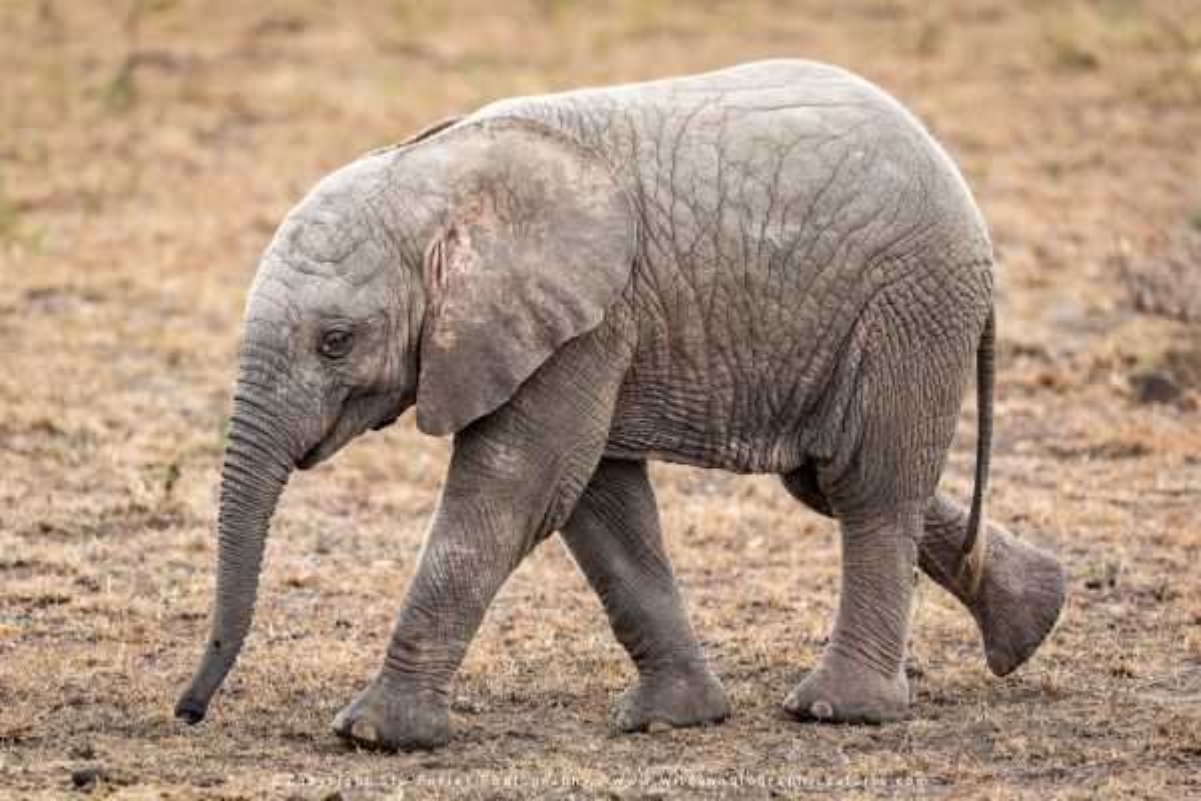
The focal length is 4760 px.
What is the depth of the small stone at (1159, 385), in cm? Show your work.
Opposite edges: (1131, 386), (1181, 387)
True size ≈ 26.9 cm
Apparent size = √((1181 - 1131)² + (387 - 386)²) = 50 px
Depth = focal length × true size / apparent size = 4760 × 26.9 / 50 = 2560.9 cm
